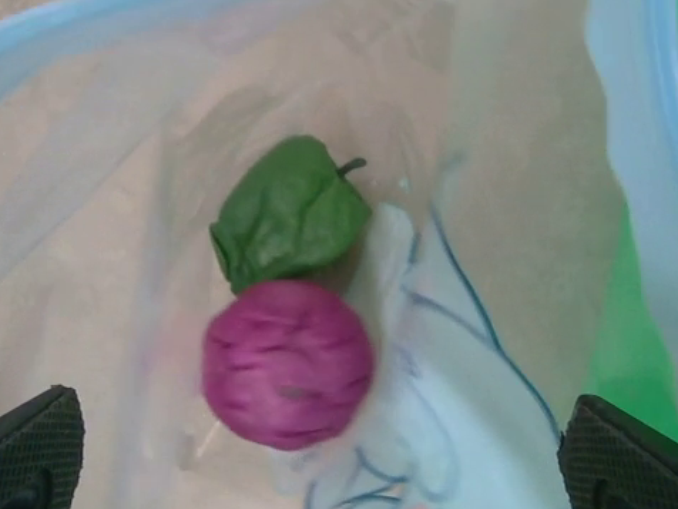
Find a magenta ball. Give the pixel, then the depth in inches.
(x=289, y=362), 10 inches
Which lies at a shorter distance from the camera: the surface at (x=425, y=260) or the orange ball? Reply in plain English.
There isn't an orange ball in this view.
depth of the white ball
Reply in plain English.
I don't see the white ball anywhere in the frame.
